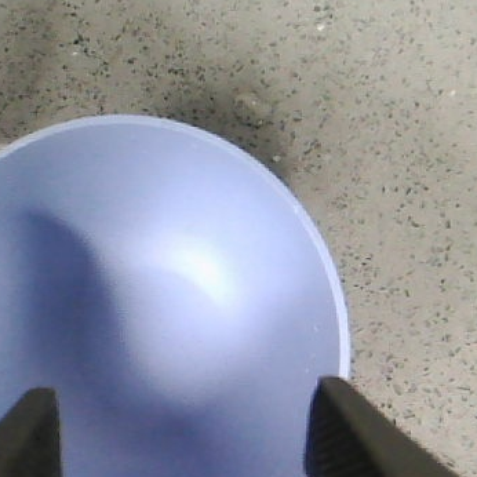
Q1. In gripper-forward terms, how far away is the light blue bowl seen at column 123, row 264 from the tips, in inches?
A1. 6.3

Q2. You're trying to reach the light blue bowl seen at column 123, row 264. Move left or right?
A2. left

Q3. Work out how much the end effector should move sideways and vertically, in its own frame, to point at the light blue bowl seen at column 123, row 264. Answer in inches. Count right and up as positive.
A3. (-1.0, -1.3)

